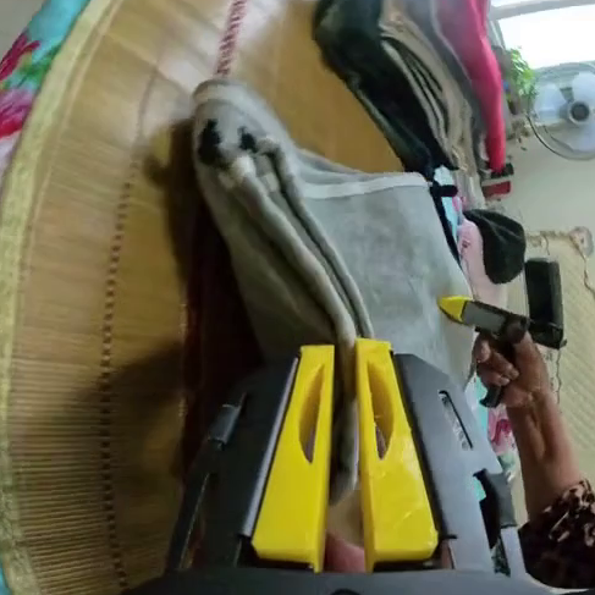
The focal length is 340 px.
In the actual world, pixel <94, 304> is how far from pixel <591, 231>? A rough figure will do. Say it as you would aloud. Ninety-nine inches
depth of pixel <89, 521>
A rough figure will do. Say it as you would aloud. Six inches
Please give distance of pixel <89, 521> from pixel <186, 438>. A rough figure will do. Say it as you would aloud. Three inches
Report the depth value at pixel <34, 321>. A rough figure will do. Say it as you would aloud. Six inches
